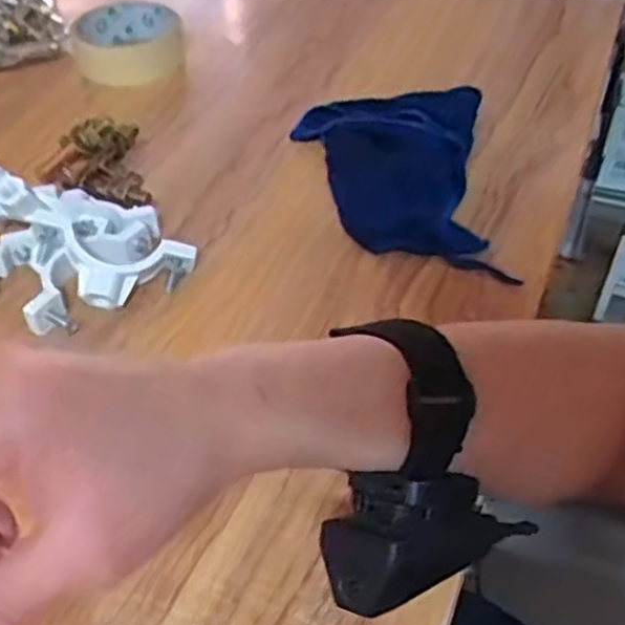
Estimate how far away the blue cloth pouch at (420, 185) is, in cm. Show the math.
Opposite edges: (298, 121), (522, 282)
True size ≈ 17.1 cm
Apparent size = sqrt((522 - 298)^2 + (282 - 121)^2) = 276 px
Focal length ≈ 790 px
Distance = focal length * true size / apparent size = 790 * 17.1 / 276 = 48.9 cm
